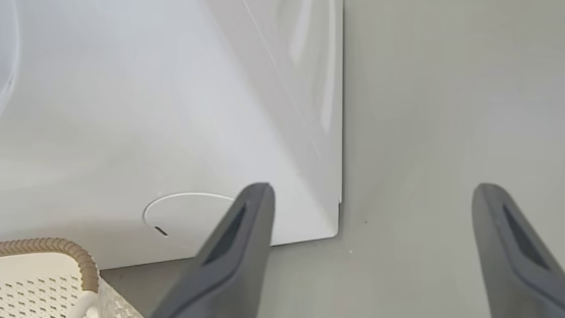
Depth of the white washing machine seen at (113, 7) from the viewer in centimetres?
26.8 centimeters
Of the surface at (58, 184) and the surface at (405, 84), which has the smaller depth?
The surface at (58, 184)
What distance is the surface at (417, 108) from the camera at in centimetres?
52.1 centimeters
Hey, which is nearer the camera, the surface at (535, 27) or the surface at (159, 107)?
The surface at (159, 107)
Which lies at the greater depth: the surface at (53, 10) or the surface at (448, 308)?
The surface at (448, 308)
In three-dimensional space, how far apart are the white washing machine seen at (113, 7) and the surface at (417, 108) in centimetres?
34.4 centimeters
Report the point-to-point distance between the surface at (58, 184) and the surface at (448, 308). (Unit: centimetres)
31.7 centimeters
